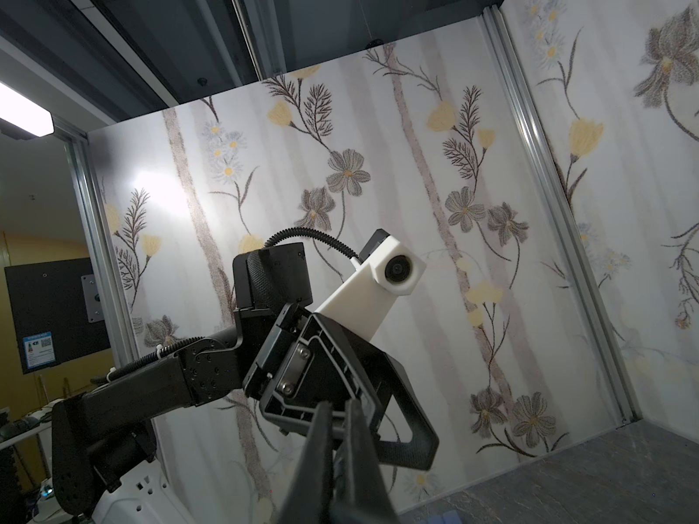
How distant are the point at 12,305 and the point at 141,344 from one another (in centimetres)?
30.3

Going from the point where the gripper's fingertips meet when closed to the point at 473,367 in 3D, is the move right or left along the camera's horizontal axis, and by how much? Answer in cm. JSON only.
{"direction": "right", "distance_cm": 29.0}

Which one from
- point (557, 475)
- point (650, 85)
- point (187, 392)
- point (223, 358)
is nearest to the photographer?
point (223, 358)

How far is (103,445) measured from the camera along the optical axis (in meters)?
0.341

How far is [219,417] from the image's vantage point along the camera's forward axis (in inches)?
26.37

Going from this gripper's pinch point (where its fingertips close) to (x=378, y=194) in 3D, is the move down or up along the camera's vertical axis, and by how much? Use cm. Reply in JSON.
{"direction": "up", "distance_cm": 20.3}

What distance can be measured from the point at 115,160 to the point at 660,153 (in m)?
1.117

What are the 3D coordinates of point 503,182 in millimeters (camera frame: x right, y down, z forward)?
(373, -182, 735)

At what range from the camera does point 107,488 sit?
331 millimetres

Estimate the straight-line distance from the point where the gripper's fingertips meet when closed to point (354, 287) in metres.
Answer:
0.124

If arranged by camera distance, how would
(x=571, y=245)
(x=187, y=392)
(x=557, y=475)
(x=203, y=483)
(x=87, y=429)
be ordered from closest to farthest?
(x=187, y=392) → (x=87, y=429) → (x=557, y=475) → (x=203, y=483) → (x=571, y=245)

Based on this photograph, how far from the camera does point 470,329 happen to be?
0.710 meters

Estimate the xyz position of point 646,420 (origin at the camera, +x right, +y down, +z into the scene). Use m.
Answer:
(0.616, 0.308, 0.655)

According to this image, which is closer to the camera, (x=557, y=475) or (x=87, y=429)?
(x=87, y=429)

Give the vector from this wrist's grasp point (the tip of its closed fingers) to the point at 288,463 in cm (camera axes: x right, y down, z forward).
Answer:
(-13.6, 37.8, 57.7)

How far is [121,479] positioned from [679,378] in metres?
0.936

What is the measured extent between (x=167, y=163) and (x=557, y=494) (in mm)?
1022

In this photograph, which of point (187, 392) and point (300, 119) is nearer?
point (187, 392)

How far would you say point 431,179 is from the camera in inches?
28.62

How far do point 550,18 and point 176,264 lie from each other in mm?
974

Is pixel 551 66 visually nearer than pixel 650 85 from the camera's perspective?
No

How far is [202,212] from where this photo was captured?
0.691 m

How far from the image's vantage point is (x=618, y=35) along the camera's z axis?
1.768ft

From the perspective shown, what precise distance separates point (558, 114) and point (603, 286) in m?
0.375

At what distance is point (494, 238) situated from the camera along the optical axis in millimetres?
725

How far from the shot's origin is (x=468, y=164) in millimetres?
734

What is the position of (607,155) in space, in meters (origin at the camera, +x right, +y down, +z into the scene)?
(0.510, -0.198, 0.609)
